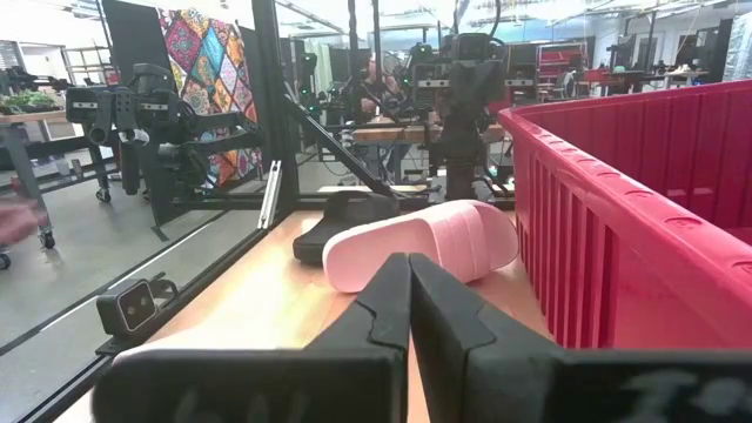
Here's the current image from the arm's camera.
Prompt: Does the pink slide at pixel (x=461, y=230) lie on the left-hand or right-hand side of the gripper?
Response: right

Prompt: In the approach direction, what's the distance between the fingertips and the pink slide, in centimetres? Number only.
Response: 32.3

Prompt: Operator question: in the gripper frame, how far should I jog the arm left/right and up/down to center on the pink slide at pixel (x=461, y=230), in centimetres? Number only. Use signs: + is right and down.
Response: (9.0, 12.8)

